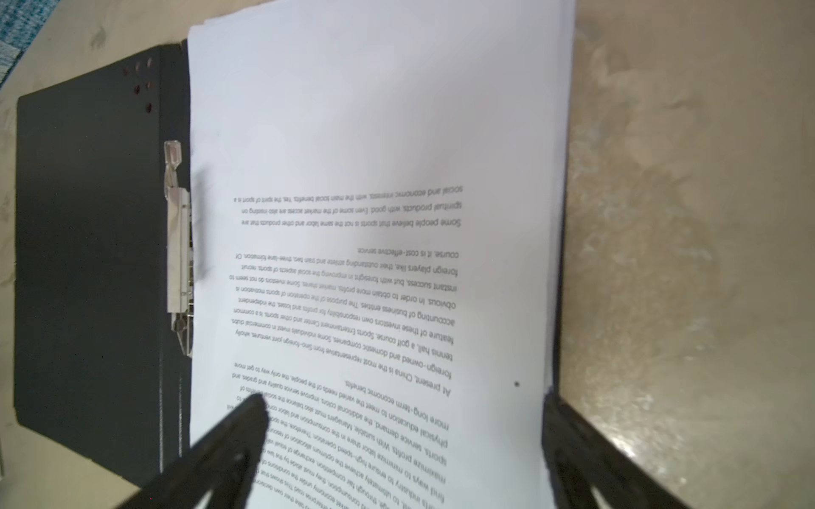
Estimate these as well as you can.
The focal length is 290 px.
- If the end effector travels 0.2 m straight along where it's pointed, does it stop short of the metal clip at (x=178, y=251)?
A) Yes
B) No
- B) No
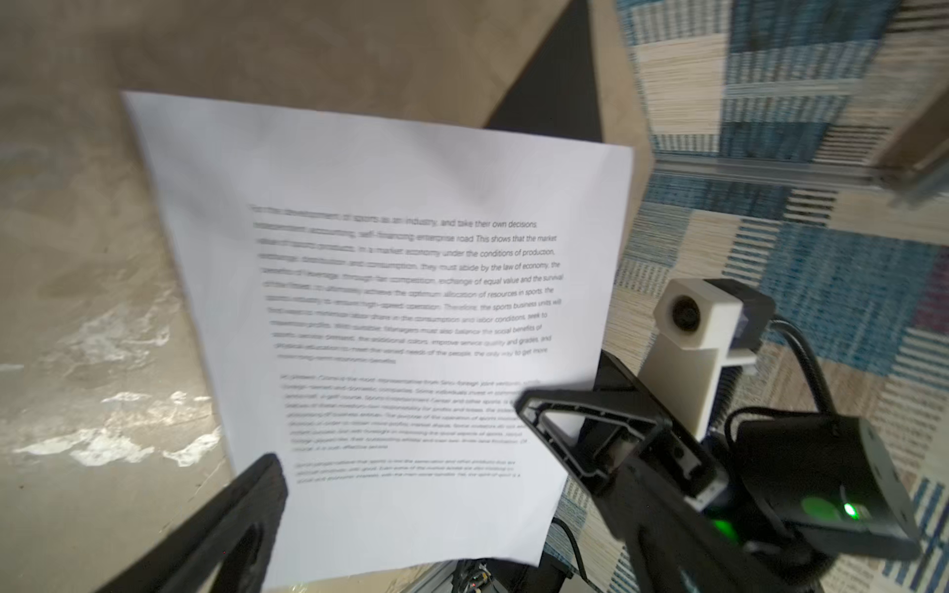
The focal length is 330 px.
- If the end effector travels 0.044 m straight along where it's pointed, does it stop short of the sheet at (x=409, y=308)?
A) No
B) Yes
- B) Yes
